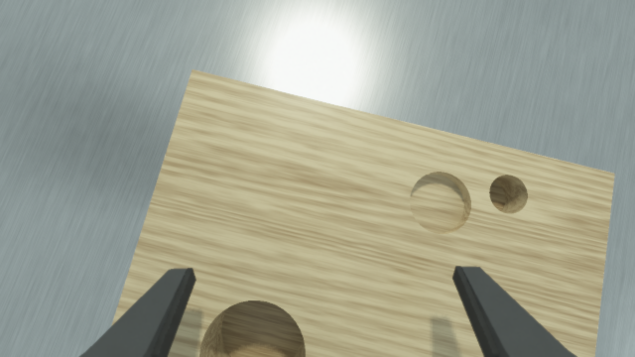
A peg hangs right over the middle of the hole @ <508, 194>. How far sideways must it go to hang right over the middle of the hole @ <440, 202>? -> 30 mm
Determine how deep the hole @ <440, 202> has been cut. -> 7 mm
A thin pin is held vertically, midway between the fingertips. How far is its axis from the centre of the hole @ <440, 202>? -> 57 mm
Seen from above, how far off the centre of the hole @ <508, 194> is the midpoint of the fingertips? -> 86 mm
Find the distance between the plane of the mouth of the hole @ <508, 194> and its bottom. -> 17 mm
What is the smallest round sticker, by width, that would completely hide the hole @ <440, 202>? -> 27 mm
